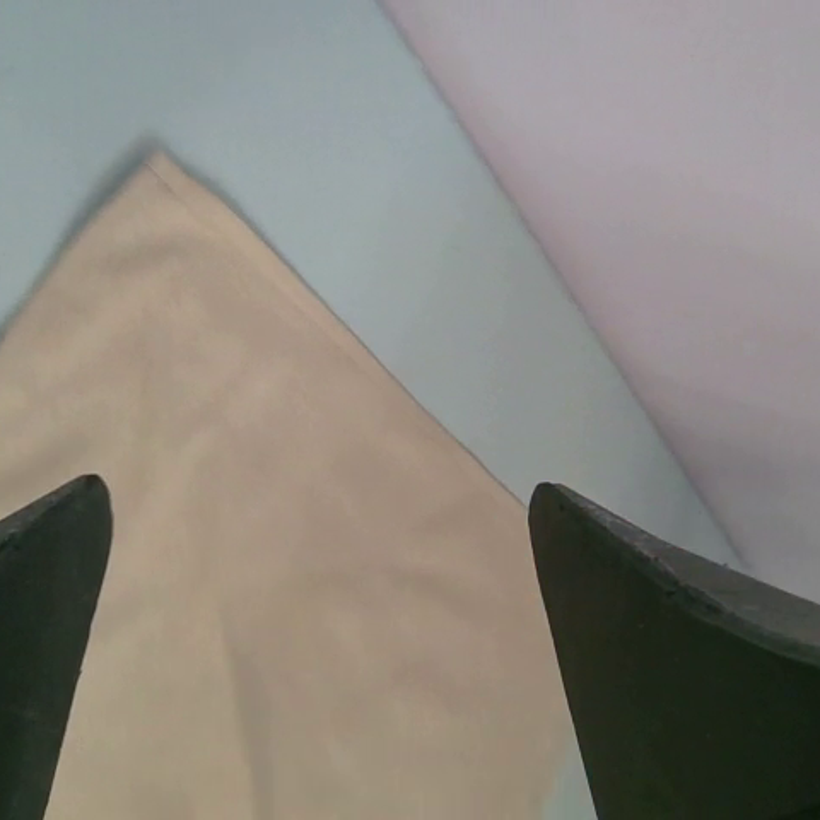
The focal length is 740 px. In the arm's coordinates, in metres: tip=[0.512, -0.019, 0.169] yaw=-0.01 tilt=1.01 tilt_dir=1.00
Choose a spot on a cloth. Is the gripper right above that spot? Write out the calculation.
Cloth: pixel (322, 679)
Spot straight below the gripper: (41, 436)
Gap right in the picture ~ 0.136 m
Gap up in the picture ~ -0.135 m
Picture right, in the arm's axes = (cos(yaw), sin(yaw)) = (cos(-0.01), sin(-0.01)) = (1.000, -0.010)
Picture up, in the arm's axes = (-sin(yaw), cos(yaw)) = (0.010, 1.000)
Move = gap right * picture right + gap up * picture up = 0.136 * (1.000, -0.010) + (-0.135) * (0.010, 1.000) = (0.135, -0.136) m
Target = tip + move = (0.512, -0.019) + (0.135, -0.136) = (0.647, -0.155) m
Distance to move = sqrt(0.135**2 + (-0.136)**2) = 0.192 m
Lined up (within 0.02 m)? 0.192 >= 0.02, so no
